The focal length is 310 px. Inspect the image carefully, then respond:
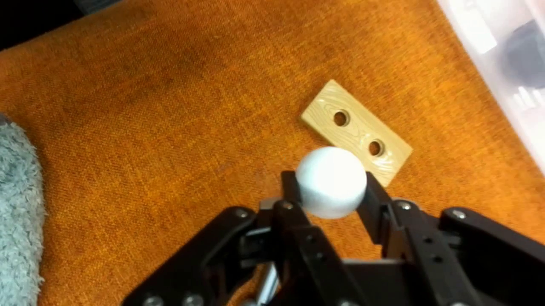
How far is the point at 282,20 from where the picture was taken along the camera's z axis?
0.854ft

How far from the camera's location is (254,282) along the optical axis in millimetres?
236

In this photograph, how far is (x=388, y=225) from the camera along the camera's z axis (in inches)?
5.22

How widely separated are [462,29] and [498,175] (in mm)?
131

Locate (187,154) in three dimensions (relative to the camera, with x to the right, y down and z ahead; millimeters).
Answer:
(-65, 0, 238)

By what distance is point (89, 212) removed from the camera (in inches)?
8.80

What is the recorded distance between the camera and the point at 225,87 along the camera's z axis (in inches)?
9.72

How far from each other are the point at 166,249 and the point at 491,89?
29.8 centimetres

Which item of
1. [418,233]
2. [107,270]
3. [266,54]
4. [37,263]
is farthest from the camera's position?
[266,54]

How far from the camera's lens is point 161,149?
0.23 metres

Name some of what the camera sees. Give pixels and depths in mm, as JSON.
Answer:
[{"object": "grey fluffy cloth", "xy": [18, 216], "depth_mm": 191}, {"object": "pale wooden block", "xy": [359, 132], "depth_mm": 244}]

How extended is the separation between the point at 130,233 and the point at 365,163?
0.18 m

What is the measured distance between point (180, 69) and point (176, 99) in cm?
2.4

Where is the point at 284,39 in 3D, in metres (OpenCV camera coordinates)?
(0.010, -0.096, 0.259)

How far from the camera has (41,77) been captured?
0.23 m

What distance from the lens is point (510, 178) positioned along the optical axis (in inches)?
10.80

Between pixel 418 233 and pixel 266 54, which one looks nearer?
pixel 418 233

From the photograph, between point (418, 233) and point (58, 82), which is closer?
point (418, 233)
